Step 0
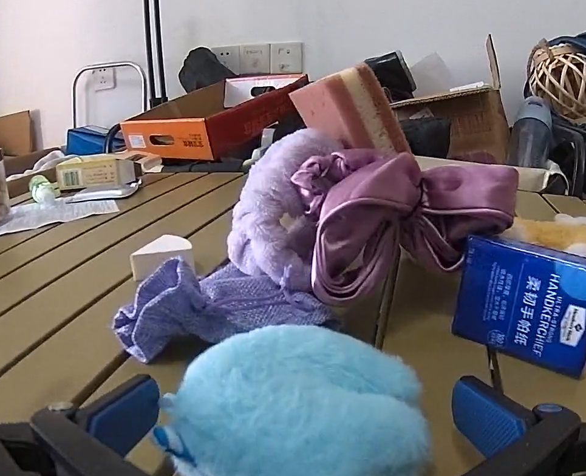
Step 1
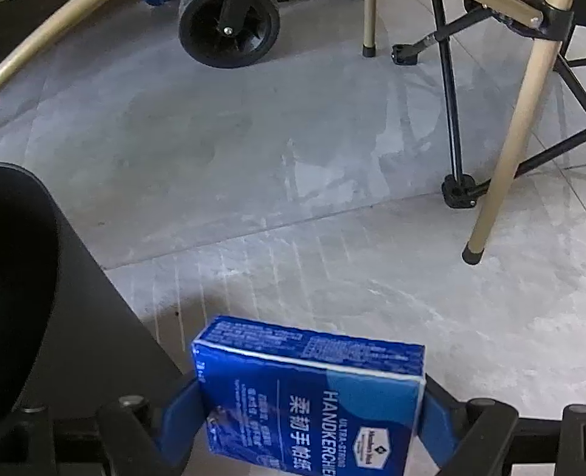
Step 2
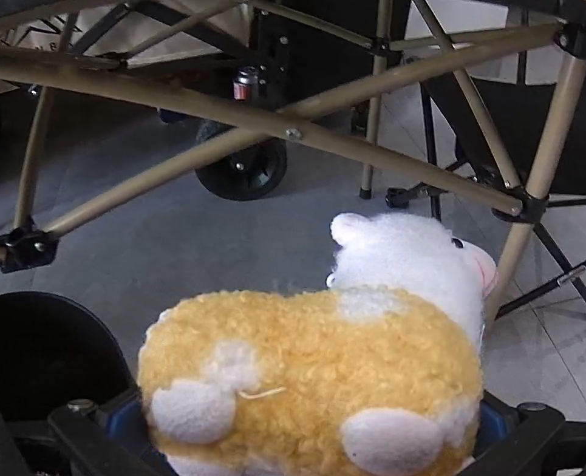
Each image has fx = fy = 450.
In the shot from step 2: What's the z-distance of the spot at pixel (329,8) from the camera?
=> about 0.722 m
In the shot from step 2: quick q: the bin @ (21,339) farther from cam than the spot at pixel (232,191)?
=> no
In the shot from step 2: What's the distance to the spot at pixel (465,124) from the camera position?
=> about 0.514 m
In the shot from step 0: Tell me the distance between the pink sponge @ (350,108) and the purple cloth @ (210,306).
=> about 0.131 m
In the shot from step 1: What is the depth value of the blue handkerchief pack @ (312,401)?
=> about 0.118 m
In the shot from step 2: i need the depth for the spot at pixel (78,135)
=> about 1.059 m
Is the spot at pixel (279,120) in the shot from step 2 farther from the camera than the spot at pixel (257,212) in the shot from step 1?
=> no
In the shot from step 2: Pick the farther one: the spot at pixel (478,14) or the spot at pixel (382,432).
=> the spot at pixel (478,14)
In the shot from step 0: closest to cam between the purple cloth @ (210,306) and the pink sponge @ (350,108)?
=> the purple cloth
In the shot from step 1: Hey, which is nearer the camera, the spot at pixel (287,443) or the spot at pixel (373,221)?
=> the spot at pixel (287,443)
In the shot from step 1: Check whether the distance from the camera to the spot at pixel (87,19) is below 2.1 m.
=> yes
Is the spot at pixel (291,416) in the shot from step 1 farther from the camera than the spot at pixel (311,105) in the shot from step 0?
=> no
